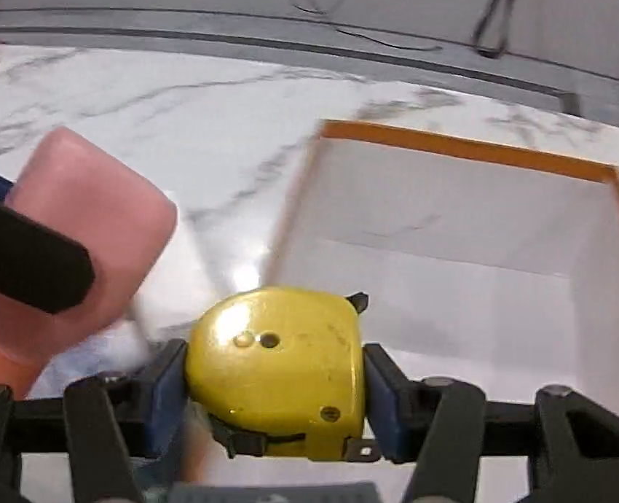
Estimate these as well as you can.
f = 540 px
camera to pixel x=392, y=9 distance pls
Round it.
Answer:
165 centimetres.
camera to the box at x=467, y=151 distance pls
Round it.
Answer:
36 centimetres.
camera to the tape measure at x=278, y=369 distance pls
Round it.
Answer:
12 centimetres.
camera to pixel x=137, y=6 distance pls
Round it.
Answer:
189 centimetres.
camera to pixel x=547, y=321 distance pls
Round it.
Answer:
39 centimetres.
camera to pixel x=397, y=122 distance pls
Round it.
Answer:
58 centimetres.
